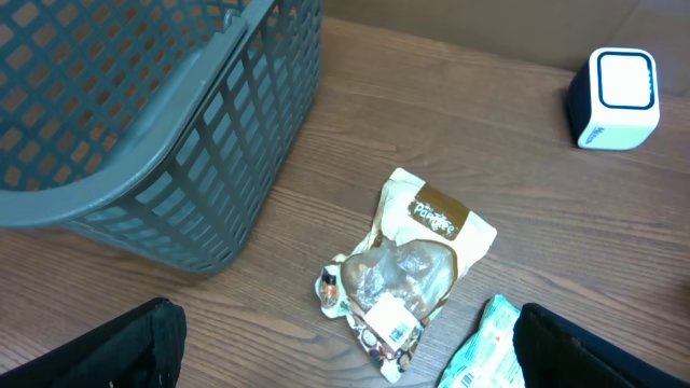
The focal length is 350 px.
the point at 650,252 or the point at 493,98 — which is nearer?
the point at 650,252

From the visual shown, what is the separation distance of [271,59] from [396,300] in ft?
0.905

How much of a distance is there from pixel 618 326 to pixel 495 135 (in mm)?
289

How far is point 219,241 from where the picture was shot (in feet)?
1.130

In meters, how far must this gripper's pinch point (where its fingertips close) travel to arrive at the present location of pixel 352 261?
0.312

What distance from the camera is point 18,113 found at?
0.363 meters

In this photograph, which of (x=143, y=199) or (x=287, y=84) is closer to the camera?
(x=143, y=199)

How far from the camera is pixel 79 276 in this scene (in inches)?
17.18

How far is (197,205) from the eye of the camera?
278 mm

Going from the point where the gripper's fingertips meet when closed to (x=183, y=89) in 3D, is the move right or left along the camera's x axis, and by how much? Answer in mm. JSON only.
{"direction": "left", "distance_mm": 101}

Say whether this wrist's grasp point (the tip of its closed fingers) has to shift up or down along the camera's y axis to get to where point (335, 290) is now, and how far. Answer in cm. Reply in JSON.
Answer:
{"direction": "down", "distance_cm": 7.1}

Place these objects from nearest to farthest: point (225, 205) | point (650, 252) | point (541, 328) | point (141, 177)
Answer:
1. point (541, 328)
2. point (141, 177)
3. point (225, 205)
4. point (650, 252)

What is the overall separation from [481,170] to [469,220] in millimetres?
93

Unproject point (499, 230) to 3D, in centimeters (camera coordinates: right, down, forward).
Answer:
(20.1, 4.6, 45.8)

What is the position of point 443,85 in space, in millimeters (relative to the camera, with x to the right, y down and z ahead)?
(161, -181, 579)

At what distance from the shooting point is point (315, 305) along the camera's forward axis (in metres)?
0.416

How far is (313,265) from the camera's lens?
438 mm

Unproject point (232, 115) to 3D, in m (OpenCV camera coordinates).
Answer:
(-0.093, -0.065, 0.285)

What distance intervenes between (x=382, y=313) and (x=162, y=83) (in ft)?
1.587

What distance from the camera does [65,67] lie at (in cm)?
40.1

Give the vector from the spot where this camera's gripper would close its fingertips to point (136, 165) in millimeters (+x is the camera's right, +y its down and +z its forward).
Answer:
(-113, -50, 93)

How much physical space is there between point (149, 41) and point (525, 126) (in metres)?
0.580

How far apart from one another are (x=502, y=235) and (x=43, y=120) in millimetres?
563

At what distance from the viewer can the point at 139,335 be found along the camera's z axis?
0.260 feet

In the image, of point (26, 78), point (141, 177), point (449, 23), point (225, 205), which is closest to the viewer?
point (141, 177)

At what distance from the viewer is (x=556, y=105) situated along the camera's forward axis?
1.826ft

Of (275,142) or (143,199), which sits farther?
(275,142)
